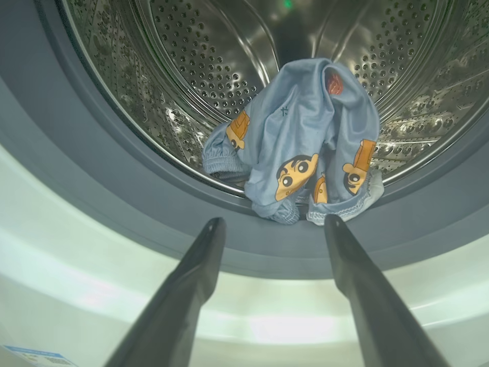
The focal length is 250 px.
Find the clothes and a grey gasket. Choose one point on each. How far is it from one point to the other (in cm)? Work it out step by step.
Clothes: pixel (307, 147), depth ~ 17.3 cm
Grey gasket: pixel (109, 193), depth ~ 12.9 cm
Difference in the image plane ~ 11.3 cm
Depth difference = 17.3 - 12.9 = 4.4 cm
Distance = sqrt(difference in the image plane**2 + depth difference**2) = sqrt(11.3**2 + 4.4**2) = 12.1 cm
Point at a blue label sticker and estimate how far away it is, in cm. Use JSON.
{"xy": [37, 354], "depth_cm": 22.6}
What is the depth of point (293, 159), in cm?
17.6
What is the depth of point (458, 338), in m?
0.21
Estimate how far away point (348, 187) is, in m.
0.19
